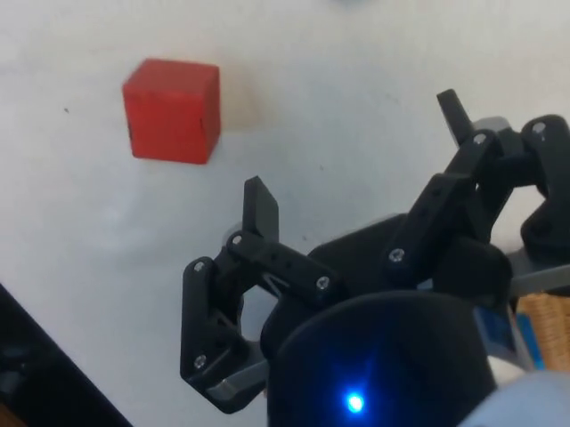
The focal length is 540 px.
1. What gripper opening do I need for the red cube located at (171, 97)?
6.3 cm
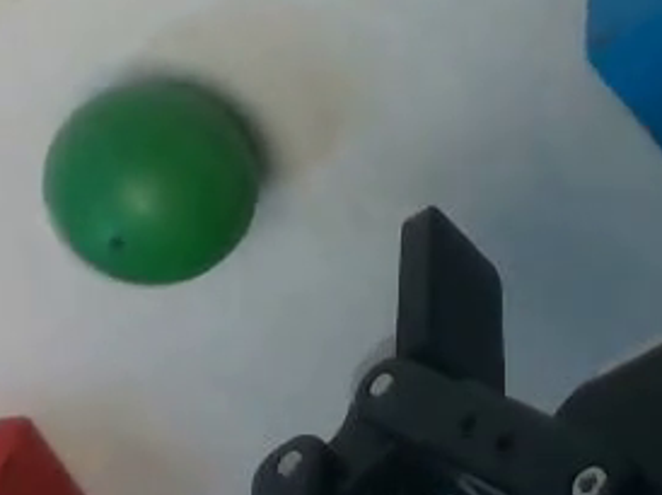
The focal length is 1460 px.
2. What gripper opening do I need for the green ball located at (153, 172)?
4.4 cm
